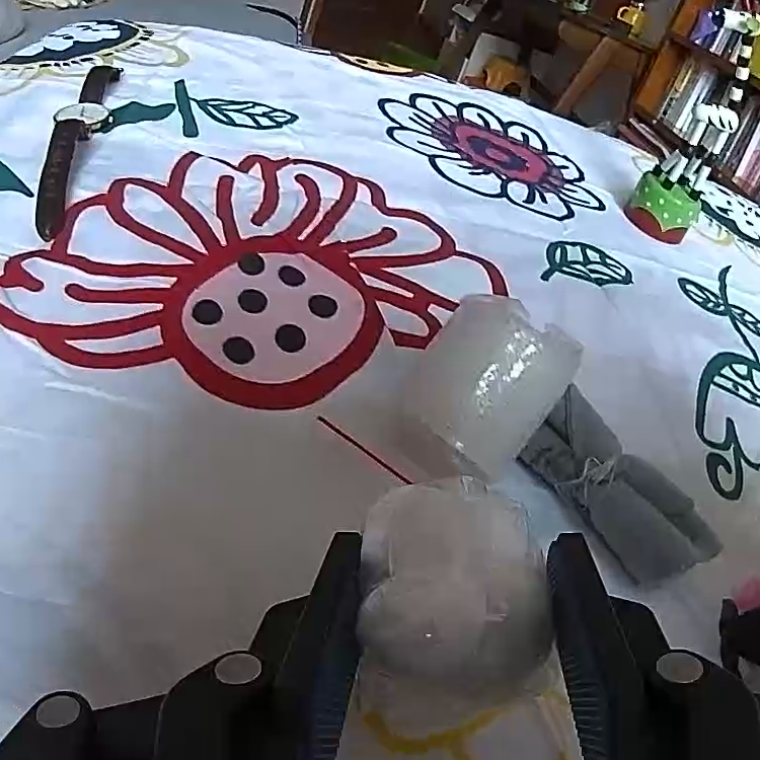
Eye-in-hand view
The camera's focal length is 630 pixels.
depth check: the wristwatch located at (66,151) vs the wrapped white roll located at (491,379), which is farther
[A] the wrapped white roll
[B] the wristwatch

[B] the wristwatch

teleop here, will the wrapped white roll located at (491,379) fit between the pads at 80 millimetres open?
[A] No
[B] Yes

[B] Yes

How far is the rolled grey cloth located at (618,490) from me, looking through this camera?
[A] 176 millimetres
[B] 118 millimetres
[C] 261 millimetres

[A] 176 millimetres

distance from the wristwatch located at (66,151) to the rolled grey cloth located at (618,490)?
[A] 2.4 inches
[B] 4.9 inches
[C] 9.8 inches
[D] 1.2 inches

[C] 9.8 inches

